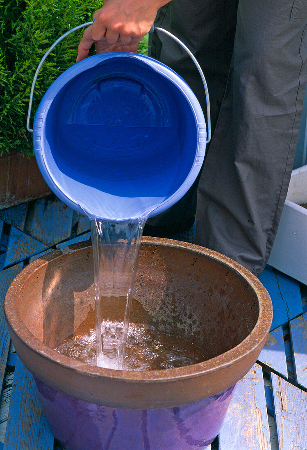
(1) Is the camera closer to the terracotta pot rim located at (143,375) than to point (112,355)?
a: No b: Yes
Solution: b: Yes
(2) Checking: how far is point (94,116) from my camera right now?
a: 1.43 m b: 3.11 m
Solution: a: 1.43 m
(3) How far into the scene is point (63,138), counting from the camera?
a: 1.44 m b: 2.61 m
Solution: a: 1.44 m
(4) Estimate how far from the lens point (113,122) is.
a: 4.43 m b: 1.44 m c: 2.53 m
Solution: b: 1.44 m
